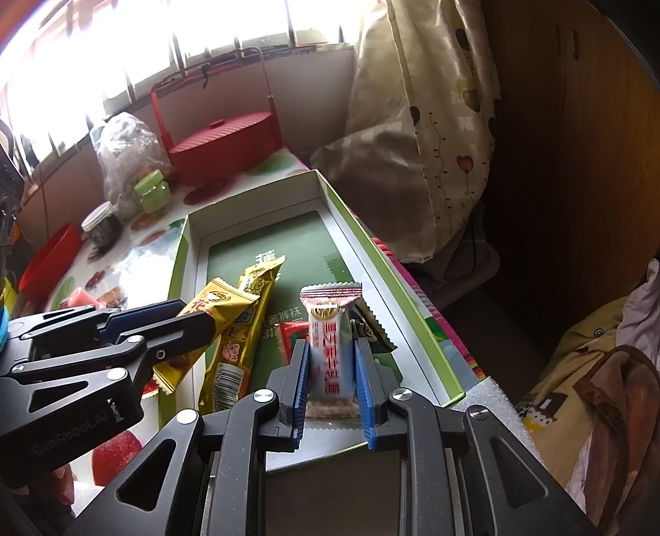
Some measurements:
Query: Tell me how far into the scene the point at 326,298 sits, measured from the camera. No need to be exact.
Result: About 130 millimeters.
Query: Distance of the point at 509,231 from camera < 500 millimeters?
Result: no
Query: depth from camera for the point at 463,111
No need to be exact.
Result: About 376 millimeters from the camera.
Query: Depth reading at the point at 253,121? No need to be exact.
Result: It's about 362 millimeters away.
Query: What is the distance between the point at 515,111 and the point at 463,111, measured point to point? No need to be exact.
Result: 212 millimeters or so.
Query: Let me know the depth of the point at 248,121. No need to be exact.
Result: Around 365 millimeters.
